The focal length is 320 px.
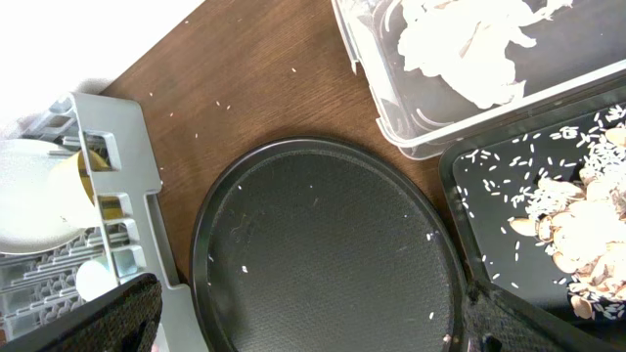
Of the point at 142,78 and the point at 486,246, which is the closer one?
the point at 486,246

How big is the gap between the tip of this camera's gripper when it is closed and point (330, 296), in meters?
0.299

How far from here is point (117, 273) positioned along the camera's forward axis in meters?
0.415

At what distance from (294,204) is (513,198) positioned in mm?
230

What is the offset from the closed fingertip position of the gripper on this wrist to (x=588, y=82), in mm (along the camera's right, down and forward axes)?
(171, -92, 98)

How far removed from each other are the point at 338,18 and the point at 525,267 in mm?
272

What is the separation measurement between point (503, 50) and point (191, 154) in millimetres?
413

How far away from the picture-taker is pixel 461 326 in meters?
0.303

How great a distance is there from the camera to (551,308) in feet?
0.896

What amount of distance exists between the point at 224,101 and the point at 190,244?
0.694ft

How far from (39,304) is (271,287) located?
1.840ft

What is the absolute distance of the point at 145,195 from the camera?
48.4 centimetres

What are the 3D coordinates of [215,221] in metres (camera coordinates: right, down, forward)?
(-0.135, 0.066, 0.454)

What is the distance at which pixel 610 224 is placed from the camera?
0.818 ft

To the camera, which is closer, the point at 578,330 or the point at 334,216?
the point at 578,330

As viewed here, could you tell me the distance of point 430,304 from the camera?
1.046 ft

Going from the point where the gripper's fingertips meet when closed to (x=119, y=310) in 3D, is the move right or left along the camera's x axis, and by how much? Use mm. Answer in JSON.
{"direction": "left", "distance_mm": 45}

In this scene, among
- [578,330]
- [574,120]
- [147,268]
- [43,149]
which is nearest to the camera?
[578,330]

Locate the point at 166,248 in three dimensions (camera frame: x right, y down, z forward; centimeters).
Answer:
(-22.2, 11.4, 49.0)

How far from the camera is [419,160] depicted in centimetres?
32.5

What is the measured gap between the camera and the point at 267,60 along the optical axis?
415mm

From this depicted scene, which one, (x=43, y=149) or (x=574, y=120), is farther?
(x=43, y=149)

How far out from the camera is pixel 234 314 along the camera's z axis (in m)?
0.443

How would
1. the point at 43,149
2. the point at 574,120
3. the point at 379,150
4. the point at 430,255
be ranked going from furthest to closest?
the point at 43,149 > the point at 379,150 > the point at 430,255 > the point at 574,120

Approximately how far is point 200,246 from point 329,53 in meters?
0.318

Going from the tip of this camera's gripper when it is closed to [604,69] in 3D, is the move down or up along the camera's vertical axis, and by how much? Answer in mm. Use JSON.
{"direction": "up", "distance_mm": 98}

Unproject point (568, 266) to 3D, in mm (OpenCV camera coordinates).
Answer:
(218, 77, 265)
